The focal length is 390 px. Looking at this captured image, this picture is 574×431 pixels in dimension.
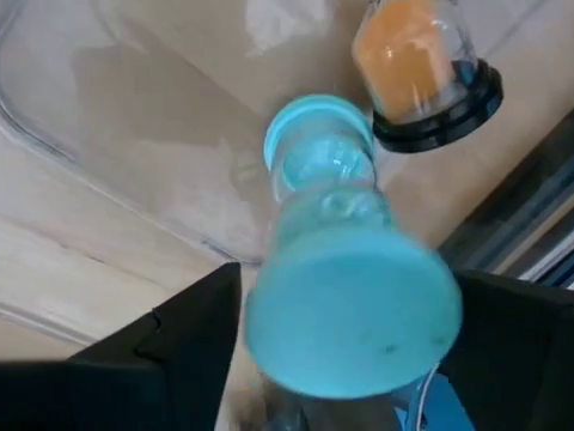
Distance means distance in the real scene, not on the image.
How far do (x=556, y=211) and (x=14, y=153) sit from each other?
249 mm

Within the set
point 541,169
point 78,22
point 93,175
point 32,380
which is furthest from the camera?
point 541,169

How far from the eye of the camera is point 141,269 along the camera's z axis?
0.18 metres

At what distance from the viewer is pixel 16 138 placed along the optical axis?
145mm

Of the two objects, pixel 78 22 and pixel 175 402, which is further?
pixel 78 22

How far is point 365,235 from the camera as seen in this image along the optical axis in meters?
0.07

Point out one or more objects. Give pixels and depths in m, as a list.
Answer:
- orange hourglass (421, 60): 0.127 m
- teal hourglass (344, 287): 0.073 m

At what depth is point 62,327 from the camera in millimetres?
189

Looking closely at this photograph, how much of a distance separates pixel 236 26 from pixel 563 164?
170 millimetres

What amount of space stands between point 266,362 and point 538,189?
18.2cm

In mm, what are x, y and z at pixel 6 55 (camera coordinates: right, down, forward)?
(-95, -54, 132)

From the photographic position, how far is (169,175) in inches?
6.41

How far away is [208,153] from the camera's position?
0.16m

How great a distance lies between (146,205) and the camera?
16.8 cm

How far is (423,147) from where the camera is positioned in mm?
134

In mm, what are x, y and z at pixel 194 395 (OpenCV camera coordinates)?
(-17, 33, 71)

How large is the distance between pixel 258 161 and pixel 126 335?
0.11 meters

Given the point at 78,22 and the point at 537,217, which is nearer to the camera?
the point at 78,22
